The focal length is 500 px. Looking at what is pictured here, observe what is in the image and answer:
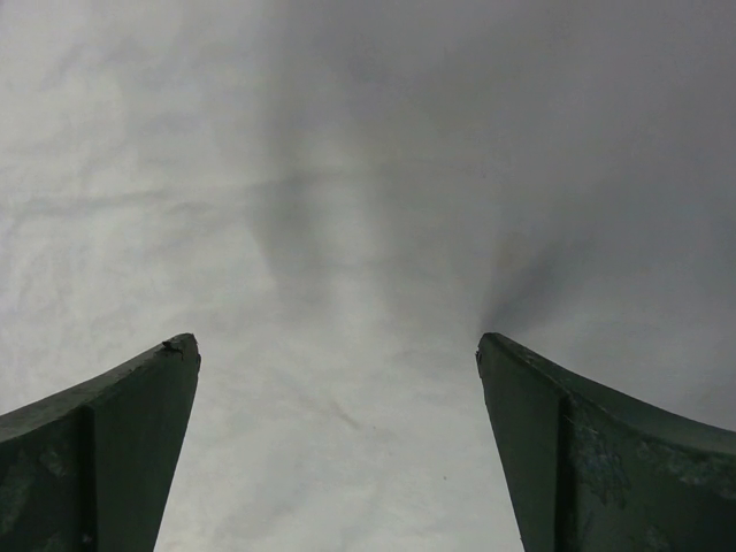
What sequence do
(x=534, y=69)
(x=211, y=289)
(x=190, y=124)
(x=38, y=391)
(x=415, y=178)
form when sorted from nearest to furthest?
(x=534, y=69), (x=415, y=178), (x=190, y=124), (x=211, y=289), (x=38, y=391)

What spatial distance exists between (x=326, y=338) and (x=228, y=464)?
12.2 centimetres

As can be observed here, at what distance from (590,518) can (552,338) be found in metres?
0.074

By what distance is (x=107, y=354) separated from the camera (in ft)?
0.878

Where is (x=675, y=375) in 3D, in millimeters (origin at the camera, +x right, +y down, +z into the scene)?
(85, 28, 142)

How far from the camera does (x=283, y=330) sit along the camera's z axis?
20.0 centimetres

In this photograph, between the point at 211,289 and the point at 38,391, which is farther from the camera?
the point at 38,391

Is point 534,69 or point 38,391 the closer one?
point 534,69

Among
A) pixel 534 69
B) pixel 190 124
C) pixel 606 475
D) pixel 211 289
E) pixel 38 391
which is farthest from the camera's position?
pixel 38 391

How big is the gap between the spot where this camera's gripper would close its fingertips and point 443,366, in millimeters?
45

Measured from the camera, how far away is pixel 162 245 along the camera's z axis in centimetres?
20.8

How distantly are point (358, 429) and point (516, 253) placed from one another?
0.105 metres

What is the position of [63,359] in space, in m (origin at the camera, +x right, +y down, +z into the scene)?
(-0.188, 0.051, 0.294)

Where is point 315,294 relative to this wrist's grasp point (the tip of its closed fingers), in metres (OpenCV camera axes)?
(-0.010, -0.013, 0.035)

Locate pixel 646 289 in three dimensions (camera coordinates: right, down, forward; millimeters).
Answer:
(73, 3, 135)

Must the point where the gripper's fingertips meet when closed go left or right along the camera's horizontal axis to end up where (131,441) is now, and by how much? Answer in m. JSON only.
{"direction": "left", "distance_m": 0.039}

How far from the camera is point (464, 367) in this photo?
17.0 centimetres

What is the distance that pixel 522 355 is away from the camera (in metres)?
0.120

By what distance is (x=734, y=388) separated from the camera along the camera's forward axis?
0.136 meters

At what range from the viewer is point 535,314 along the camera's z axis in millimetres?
151

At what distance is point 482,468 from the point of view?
0.187 meters

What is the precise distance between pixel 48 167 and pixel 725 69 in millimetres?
246

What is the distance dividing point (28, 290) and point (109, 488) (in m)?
0.239

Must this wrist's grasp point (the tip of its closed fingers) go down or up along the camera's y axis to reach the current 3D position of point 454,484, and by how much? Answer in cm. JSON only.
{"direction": "down", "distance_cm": 6.3}

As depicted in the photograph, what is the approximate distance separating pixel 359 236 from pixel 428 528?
13.7 cm

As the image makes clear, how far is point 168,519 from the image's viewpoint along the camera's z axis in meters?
0.331

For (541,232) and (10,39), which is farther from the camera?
(10,39)
